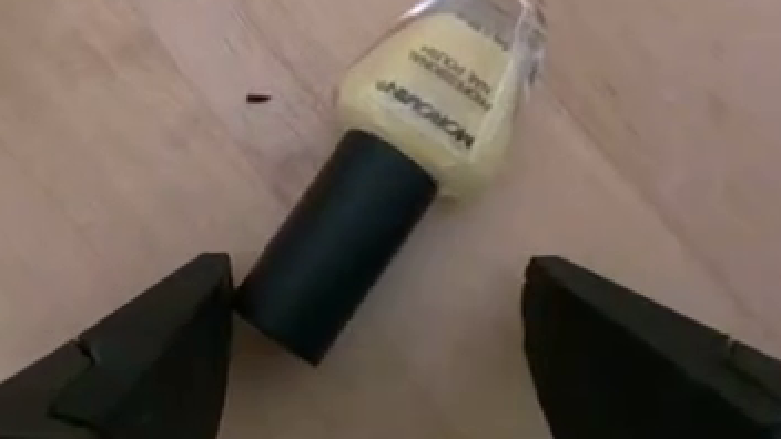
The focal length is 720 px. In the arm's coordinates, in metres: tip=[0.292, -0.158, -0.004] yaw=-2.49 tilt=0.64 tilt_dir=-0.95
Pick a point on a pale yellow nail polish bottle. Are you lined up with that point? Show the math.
Pale yellow nail polish bottle: pixel (416, 131)
Where the gripper would land, going straight down: (373, 279)
Offset right in the picture ≈ 0.004 m
Offset up in the picture ≈ 0.018 m
Picture right, in the arm's axes = (cos(yaw), sin(yaw)) = (cos(-2.49), sin(-2.49)) = (-0.795, -0.606)
Picture up, in the arm's axes = (-sin(yaw), cos(yaw)) = (0.606, -0.795)
Move = offset right × picture right + offset up × picture up = 0.004 × (-0.795, -0.606) + 0.018 × (0.606, -0.795) = (0.008, -0.017) m
Goal = tip + move = (0.292, -0.158) + (0.008, -0.017) = (0.300, -0.175) m
Length of the move = √(0.008² + (-0.017)²) = 0.019 m
Lined up (within 0.02 m)? 0.019 < 0.02, so yes
